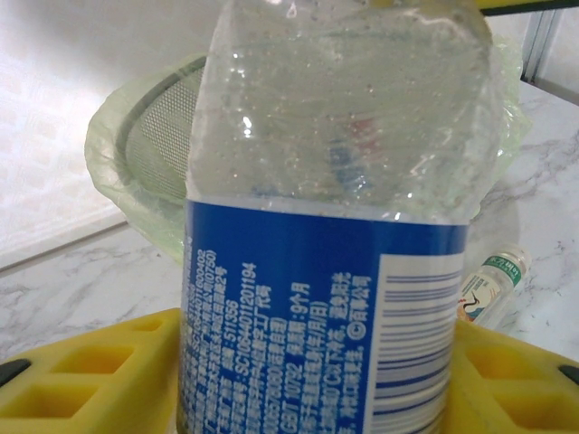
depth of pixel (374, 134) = 6.1 centimetres
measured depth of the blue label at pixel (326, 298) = 5.5 centimetres
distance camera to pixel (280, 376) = 5.5 centimetres
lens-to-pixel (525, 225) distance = 47.2 centimetres
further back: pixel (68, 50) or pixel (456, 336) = pixel (68, 50)
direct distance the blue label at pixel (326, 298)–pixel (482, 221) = 50.8 centimetres
